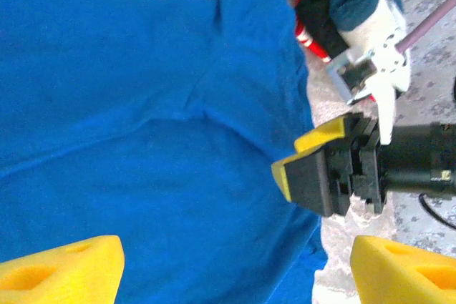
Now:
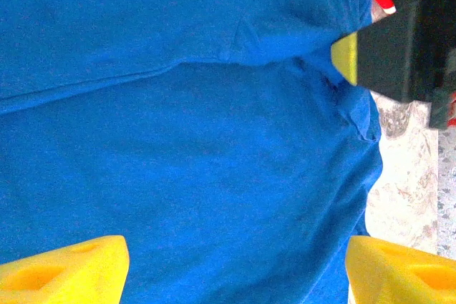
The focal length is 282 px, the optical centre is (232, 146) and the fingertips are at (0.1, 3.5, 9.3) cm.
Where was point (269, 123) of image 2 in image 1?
[225, 161]
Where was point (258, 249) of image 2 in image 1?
[222, 266]
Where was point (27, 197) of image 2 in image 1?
[32, 231]
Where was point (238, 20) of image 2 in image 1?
[192, 88]
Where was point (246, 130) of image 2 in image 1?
[206, 167]
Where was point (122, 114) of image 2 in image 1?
[104, 164]
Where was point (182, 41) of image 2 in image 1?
[148, 105]
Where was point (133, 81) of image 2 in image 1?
[111, 138]
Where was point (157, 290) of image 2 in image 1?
out of view
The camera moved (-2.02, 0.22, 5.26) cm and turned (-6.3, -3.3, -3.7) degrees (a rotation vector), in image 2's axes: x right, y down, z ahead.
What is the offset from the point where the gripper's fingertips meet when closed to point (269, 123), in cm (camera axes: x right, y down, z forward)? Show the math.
In image 1: (225, 161)
Lens distortion: small
With the camera's turn undone = (225, 161) rotated by (6.3, 3.3, 3.7) degrees = (241, 130)
Shift in x = 241 − 269 = -28 px
Pixels from centre = 241 − 232 = 9 px
Depth = (focal length × move right − pixels from centre × move ahead) ÷ shift = (282 × (-2.02) − 9 × 5.26) ÷ (-28) = (-569.64 − 47.34) ÷ (-28) = -616.98 ÷ (-28) = 22.0 cm
Right of the camera = (x − centre x) × depth ÷ focal length = (269 − 232) × 22.0 ÷ 282 = 2.9 cm
Down from the camera = (y − centre y) × depth ÷ focal length = (123 − 146) × 22.0 ÷ 282 = -1.8 cm
Offset = (right, down, depth) − fingertips = (2.9, -1.8, 22.0) − (0.1, 3.5, 9.3) = (2.8, -5.3, 12.7) cm
Would closing now pinch that exact spot? no
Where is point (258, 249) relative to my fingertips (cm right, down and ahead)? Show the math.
In image 1: (222, 266)
Lens distortion: small
With the camera's turn undone = (222, 266) rotated by (6.3, 3.3, 3.7) degrees = (232, 230)
Shift in x = 232 − 258 = -26 px
Pixels from centre = 232 − 232 = 0 px
Depth = (focal length × move right − pixels from centre × move ahead) ÷ shift = (282 × (-2.02) − 0 × 5.26) ÷ (-26) = (-569.64 − 0) ÷ (-26) = -569.64 ÷ (-26) = 21.9 cm
Right of the camera = (x − centre x) × depth ÷ focal length = (258 − 232) × 21.9 ÷ 282 = 2.0 cm
Down from the camera = (y − centre y) × depth ÷ focal length = (249 − 146) × 21.9 ÷ 282 = 8.0 cm
Offset = (right, down, depth) − fingertips = (2.0, 8.0, 21.9) − (0.1, 3.5, 9.3) = (1.9, 4.5, 12.6) cm
Would closing now pinch that exact spot? no
